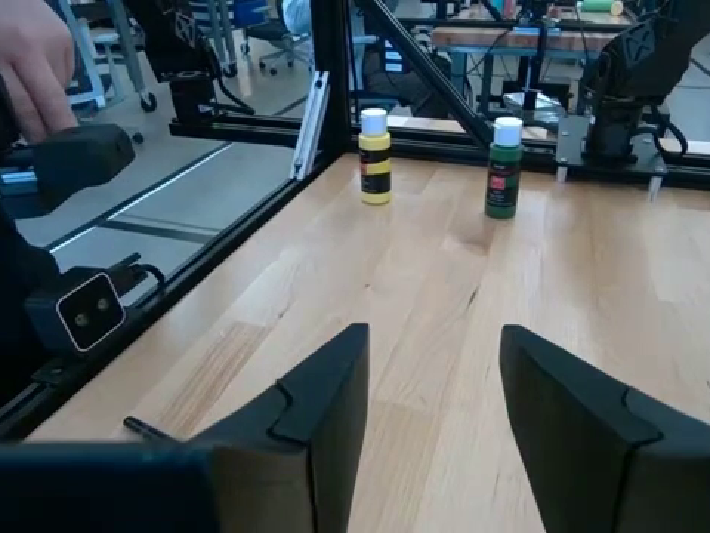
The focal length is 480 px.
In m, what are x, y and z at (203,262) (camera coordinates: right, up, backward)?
(-0.137, 0.003, -0.452)

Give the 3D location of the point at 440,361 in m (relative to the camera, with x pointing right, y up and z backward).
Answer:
(0.059, -0.066, -0.328)

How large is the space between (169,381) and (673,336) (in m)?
0.357

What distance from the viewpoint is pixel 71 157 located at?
28.9 cm

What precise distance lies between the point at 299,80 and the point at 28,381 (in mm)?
4454

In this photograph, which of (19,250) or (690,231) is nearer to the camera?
(19,250)

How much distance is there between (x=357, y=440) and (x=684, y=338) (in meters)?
0.340

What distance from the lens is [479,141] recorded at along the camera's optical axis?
0.607 meters

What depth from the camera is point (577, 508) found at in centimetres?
7.0

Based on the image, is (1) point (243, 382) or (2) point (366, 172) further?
(2) point (366, 172)

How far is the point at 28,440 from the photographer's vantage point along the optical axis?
0.301 metres

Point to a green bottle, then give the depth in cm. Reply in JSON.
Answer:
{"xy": [506, 168], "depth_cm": 46.7}

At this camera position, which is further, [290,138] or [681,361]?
[290,138]

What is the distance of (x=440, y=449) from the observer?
0.885 ft

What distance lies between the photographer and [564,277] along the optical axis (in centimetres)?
40.3

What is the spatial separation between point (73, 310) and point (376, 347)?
0.202m

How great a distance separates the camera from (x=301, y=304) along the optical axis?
1.288ft

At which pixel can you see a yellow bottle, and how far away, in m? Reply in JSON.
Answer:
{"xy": [374, 156], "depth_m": 0.508}

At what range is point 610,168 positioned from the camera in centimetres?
54.5
